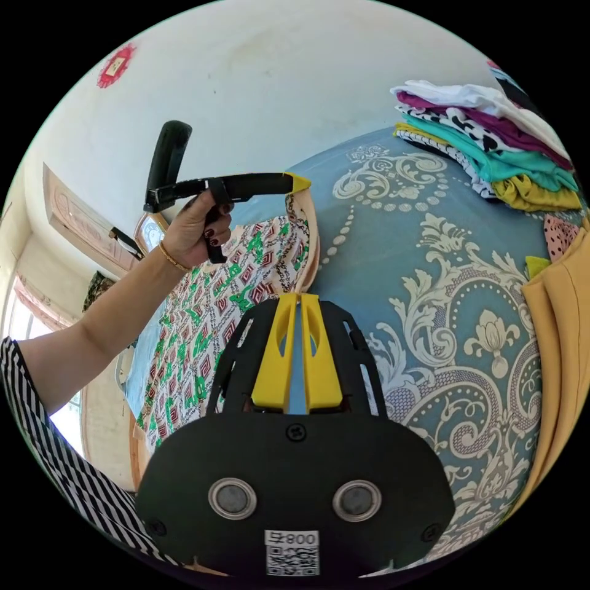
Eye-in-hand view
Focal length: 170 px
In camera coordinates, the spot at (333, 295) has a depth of 239 millimeters.
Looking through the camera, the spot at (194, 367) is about 361 millimeters away.
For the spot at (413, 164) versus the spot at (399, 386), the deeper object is the spot at (413, 164).
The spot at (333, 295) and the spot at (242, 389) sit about 197 millimeters from each other.
